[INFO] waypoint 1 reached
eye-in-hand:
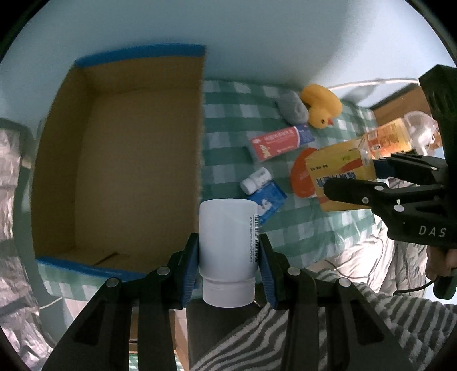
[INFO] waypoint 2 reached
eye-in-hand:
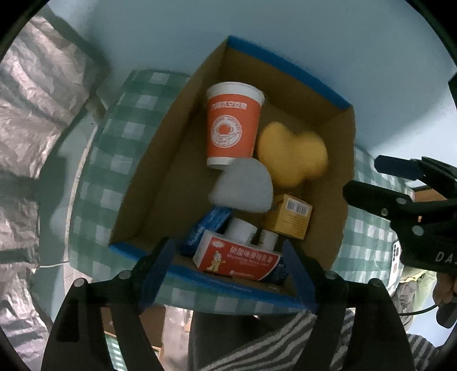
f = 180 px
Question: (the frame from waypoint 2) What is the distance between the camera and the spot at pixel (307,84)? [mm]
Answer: 212

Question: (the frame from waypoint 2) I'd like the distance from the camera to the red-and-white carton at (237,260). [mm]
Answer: 175

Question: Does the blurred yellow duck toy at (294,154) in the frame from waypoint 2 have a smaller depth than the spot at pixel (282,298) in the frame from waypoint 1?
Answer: no

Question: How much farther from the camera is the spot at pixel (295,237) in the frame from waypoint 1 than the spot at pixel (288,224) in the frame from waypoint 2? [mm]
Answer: 78

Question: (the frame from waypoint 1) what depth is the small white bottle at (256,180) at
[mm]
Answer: 261

